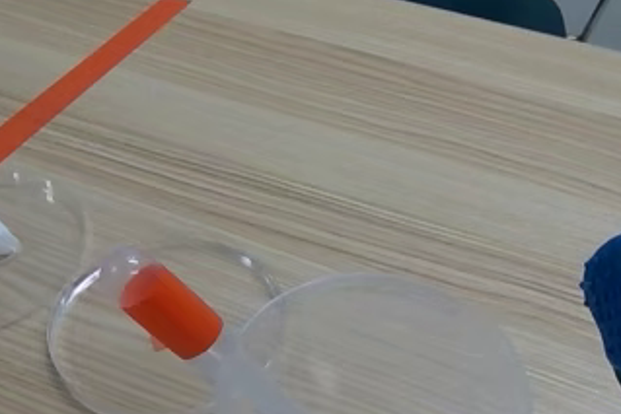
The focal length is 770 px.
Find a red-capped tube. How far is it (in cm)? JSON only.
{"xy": [170, 311], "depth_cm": 16.2}
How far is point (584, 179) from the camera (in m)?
0.393
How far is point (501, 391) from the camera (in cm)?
19.2
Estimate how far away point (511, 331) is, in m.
0.319
